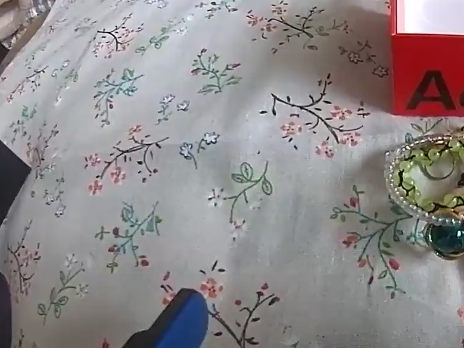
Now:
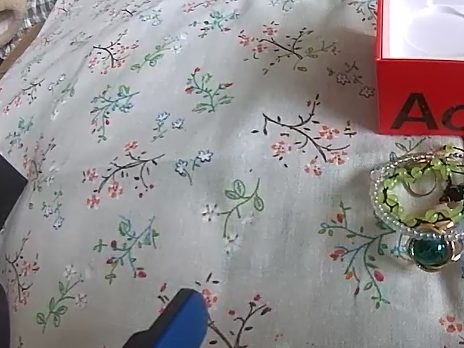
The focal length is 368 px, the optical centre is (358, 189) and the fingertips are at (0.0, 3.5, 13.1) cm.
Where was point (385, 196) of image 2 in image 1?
[400, 179]
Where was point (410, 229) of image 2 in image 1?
[427, 214]
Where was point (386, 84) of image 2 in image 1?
[401, 61]
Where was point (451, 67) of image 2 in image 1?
out of view
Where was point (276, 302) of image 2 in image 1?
[285, 292]
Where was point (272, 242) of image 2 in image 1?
[280, 228]
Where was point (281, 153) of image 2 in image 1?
[291, 134]
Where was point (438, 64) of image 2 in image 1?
[456, 39]
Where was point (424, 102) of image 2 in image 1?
[442, 81]
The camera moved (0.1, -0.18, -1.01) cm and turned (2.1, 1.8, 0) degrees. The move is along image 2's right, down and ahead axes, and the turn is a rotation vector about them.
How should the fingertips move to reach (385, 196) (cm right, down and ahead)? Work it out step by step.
Match in image 1: (400, 179)
Lens distortion: small
Without the rotation = (400, 179) rotated by (-2.1, -1.8, 0) degrees = (388, 193)
Disparity in x = 388 − 385 = 3 px, too small to triangulate
Depth by eye ≈ 18.1 cm
Right of the camera = (x − centre x) × depth / focal length = (385 − 358) × 18.1 / 368 = 1.3 cm
Down from the camera = (y − centre y) × depth / focal length = (196 − 189) × 18.1 / 368 = 0.3 cm
Offset = (right, down, depth) − fingertips = (1.3, 0.3, 18.1) − (0.0, 3.5, 13.1) = (1.3, -3.2, 5.0) cm
Between the fingers? no
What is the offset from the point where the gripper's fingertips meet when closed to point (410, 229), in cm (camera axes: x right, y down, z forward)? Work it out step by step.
Match in image 1: (427, 214)
Lens distortion: small
Without the rotation = (427, 214) rotated by (-2.1, -1.8, 0) degrees = (415, 227)
Disparity in x = 415 − 410 = 5 px, too small to triangulate
Depth by eye ≈ 16.3 cm
Right of the camera = (x − centre x) × depth / focal length = (410 − 358) × 16.3 / 368 = 2.3 cm
Down from the camera = (y − centre y) × depth / focal length = (229 − 189) × 16.3 / 368 = 1.8 cm
Offset = (right, down, depth) − fingertips = (2.3, 1.8, 16.3) − (0.0, 3.5, 13.1) = (2.3, -1.7, 3.2) cm
Between the fingers? no
